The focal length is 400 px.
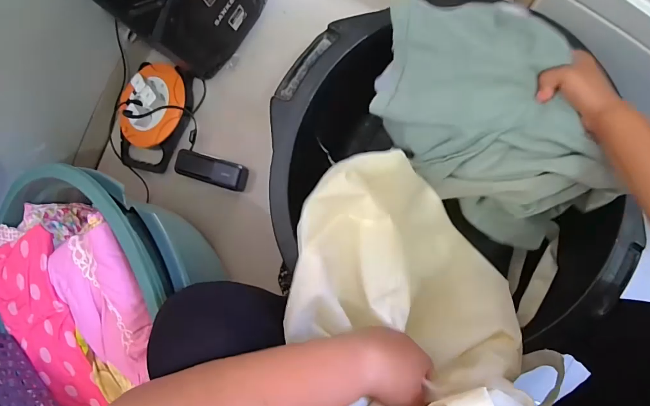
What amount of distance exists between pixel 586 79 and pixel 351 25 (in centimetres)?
34.4

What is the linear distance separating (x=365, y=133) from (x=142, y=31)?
47.5 centimetres

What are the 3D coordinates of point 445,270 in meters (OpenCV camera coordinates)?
(0.152, 0.088, 0.486)

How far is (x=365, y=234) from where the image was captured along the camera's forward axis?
1.228 ft

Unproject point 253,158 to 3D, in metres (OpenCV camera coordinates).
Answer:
(-0.152, -0.089, 0.814)

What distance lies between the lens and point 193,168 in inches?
31.07

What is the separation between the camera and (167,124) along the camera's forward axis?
30.96 inches

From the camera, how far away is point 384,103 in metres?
0.445

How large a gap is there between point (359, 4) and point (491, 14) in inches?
17.39

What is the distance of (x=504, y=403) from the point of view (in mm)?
262

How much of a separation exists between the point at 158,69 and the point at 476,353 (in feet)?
2.650

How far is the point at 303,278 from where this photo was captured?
1.224 feet

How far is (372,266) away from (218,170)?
0.485m

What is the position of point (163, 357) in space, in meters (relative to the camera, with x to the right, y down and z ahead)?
(-0.171, 0.153, 0.356)

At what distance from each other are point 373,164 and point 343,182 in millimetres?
38

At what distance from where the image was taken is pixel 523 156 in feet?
1.292

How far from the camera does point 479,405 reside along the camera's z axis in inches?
10.36

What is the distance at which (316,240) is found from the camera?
37.0 centimetres
